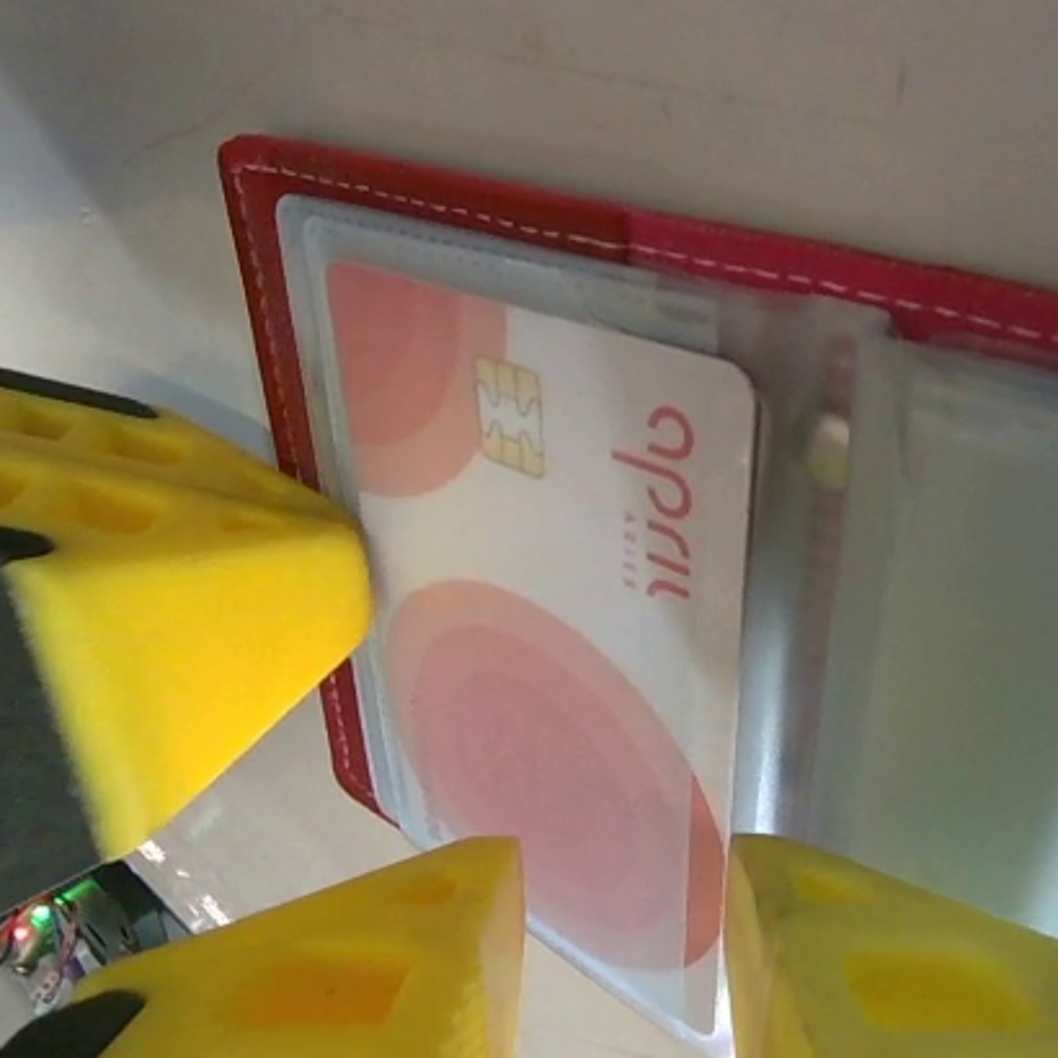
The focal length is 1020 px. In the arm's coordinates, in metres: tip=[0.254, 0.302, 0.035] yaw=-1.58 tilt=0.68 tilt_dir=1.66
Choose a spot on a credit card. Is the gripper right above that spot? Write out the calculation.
Credit card: pixel (540, 602)
Where the gripper would land: (719, 793)
Gap right in the image ≈ -0.024 m
Gap up in the image ≈ 0.014 m
Image right, in the arm's axes = (cos(yaw), sin(yaw)) = (cos(-1.58), sin(-1.58)) = (-0.009, -1.000)
Image up, in the arm's axes = (-sin(yaw), cos(yaw)) = (1.000, -0.009)
Move = gap right × image right + gap up × image up = -0.024 × (-0.009, -1.000) + 0.014 × (1.000, -0.009) = (0.014, 0.024) m
New position = tip + move = (0.254, 0.302) + (0.014, 0.024) = (0.268, 0.326) m
Length of the move = √(0.014² + 0.024²) = 0.028 m
Lined up (within 0.02 m)? 0.028 ≥ 0.02, so no
